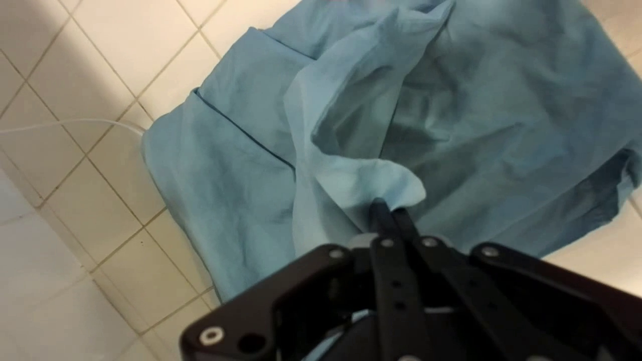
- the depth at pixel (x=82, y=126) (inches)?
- approx. 17.3in
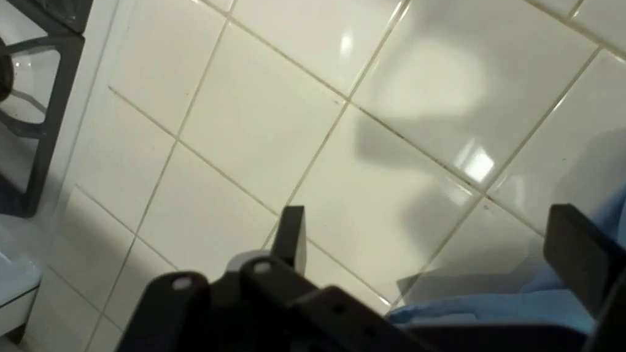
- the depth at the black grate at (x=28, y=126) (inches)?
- approx. 18.9in
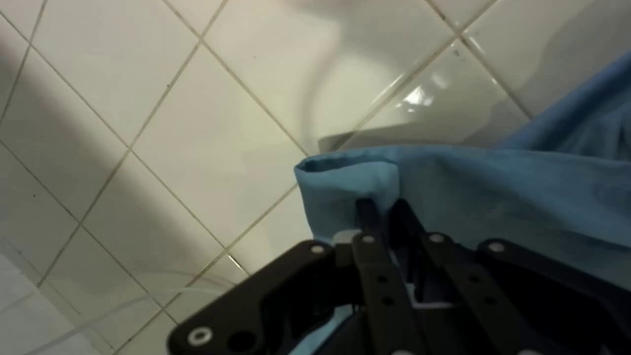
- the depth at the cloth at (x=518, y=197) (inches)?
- approx. 6.4in
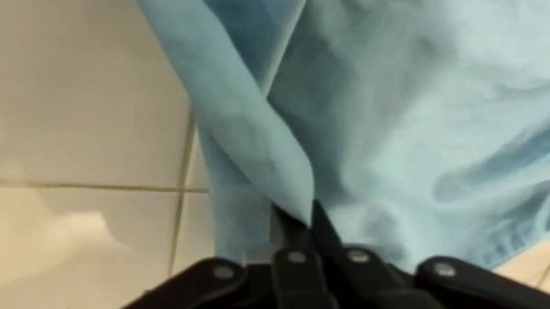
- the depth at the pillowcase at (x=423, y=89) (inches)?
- approx. 8.9in
